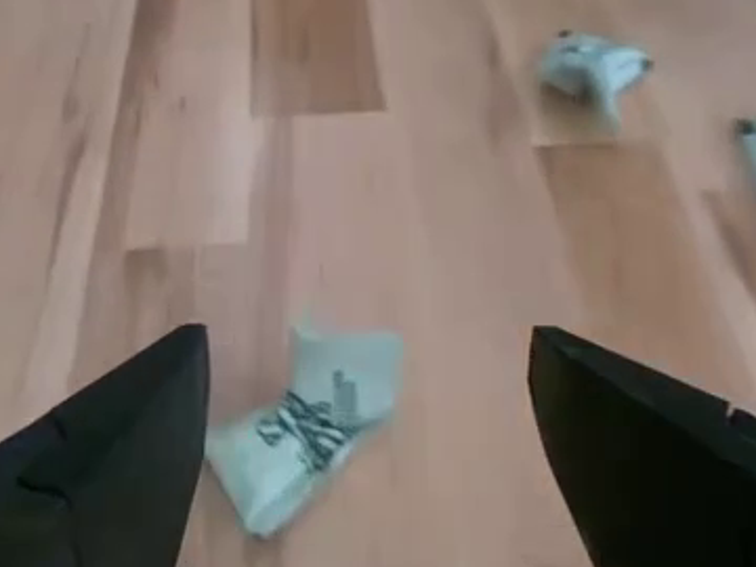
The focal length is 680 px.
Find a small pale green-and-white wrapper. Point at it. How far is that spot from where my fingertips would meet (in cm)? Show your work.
Where the fingertips would meet: pixel (381, 352), depth ≈ 10.9 cm
Small pale green-and-white wrapper: pixel (276, 454), depth ≈ 14.9 cm
Forward = object depth − fingertip depth = 14.9 − 10.9 = 4.0 cm
Right of the fingertips ≈ -1.9 cm
Down from the fingertips ≈ 2.9 cm
Total distance = √(forward² + right² + down²) = √(4.0² + (-1.9)² + 2.9²) = 5.3 cm
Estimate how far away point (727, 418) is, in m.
0.073
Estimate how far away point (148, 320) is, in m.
0.176
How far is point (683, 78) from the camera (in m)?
0.227
